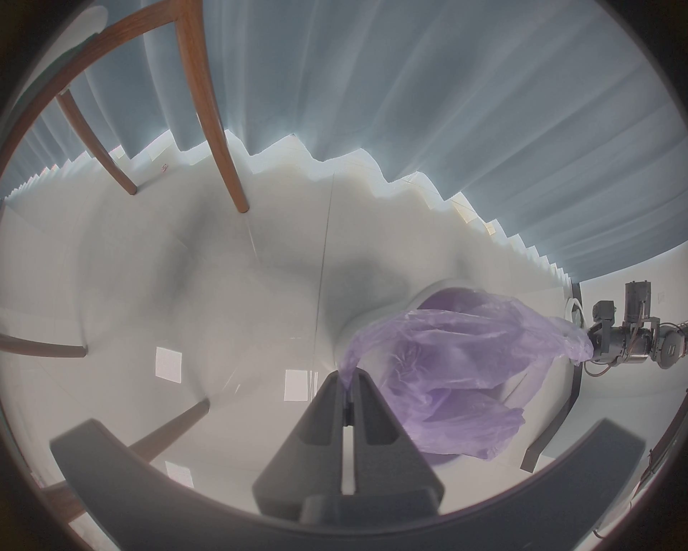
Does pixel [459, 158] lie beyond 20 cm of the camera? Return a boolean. True
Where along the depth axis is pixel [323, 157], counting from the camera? The depth is 40.7 cm.
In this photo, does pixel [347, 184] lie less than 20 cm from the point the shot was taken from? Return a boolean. False
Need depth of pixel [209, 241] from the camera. Roughly 34.1 cm.
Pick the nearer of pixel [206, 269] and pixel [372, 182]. Pixel [206, 269] sits closer.
